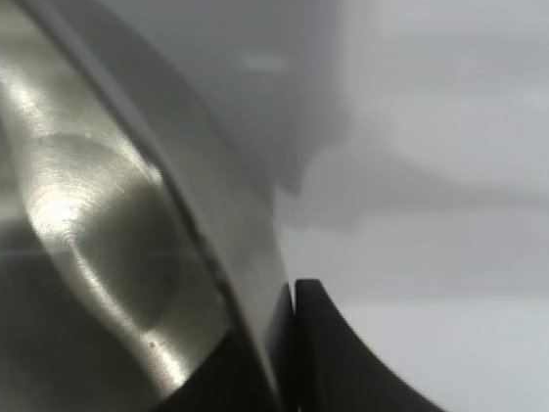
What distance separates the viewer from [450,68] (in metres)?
0.152

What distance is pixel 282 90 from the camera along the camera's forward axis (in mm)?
174

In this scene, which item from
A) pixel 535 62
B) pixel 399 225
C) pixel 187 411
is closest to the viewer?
pixel 187 411

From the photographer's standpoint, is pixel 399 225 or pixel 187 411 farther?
pixel 399 225

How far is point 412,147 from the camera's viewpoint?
163mm

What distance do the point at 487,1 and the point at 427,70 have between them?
2.5 cm

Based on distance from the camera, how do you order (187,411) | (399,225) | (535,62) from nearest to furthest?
(187,411) < (535,62) < (399,225)

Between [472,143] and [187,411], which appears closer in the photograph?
[187,411]

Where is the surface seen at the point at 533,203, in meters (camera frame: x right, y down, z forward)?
(0.079, -0.001, 0.154)

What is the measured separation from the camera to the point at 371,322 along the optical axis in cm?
18.5

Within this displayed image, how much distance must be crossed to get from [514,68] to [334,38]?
5.5 centimetres

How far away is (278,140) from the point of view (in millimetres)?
180

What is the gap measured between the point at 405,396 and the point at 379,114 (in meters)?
0.109

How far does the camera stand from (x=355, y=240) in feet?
0.587

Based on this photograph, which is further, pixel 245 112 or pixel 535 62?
pixel 245 112

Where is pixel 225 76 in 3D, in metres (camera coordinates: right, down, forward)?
(-0.018, -0.047, 0.181)

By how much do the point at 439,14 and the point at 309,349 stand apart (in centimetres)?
11.1

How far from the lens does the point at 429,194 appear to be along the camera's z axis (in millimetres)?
165

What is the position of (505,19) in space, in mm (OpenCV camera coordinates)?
(66, -54, 143)

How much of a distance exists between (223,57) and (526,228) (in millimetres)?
116

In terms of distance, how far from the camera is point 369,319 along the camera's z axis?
0.606 feet

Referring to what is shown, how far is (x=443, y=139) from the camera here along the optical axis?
0.159m
